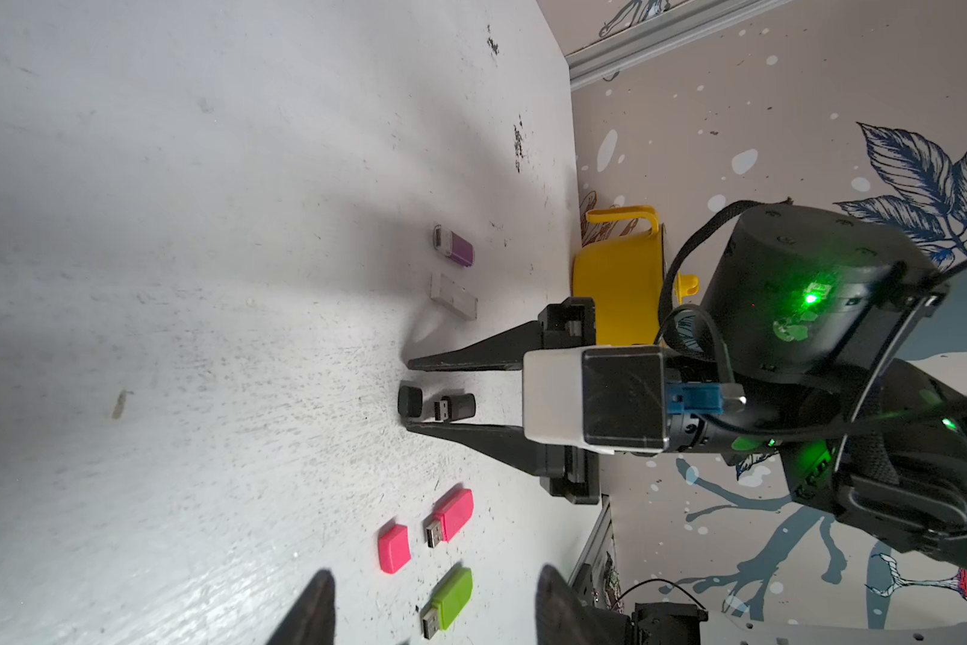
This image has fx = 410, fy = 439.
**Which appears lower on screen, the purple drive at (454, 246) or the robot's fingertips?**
The robot's fingertips are lower in the shot.

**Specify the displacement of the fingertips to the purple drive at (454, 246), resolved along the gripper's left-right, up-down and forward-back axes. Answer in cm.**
Should be 1.5 cm to the right, 2.0 cm up and 23.5 cm forward.

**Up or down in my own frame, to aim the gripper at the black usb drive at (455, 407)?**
In the gripper's frame, the vertical direction toward the black usb drive at (455, 407) is down.

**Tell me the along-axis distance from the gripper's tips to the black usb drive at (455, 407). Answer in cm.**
About 17.3 cm.

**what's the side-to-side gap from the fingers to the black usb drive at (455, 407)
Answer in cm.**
Roughly 1.5 cm to the right for the black usb drive at (455, 407).

